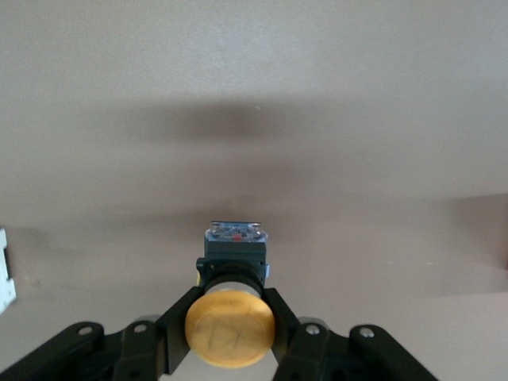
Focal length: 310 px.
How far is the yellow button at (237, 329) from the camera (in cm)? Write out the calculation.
True size ~ 3.6 cm
Endpoints: (185, 329), (274, 329)
Size in the image = 274 - 185 = 89 px
Distance = focal length * true size / size in the image = 310 * 3.6 / 89 = 12.5 cm
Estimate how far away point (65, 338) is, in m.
0.10
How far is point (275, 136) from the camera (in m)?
0.26
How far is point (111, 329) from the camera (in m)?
0.31
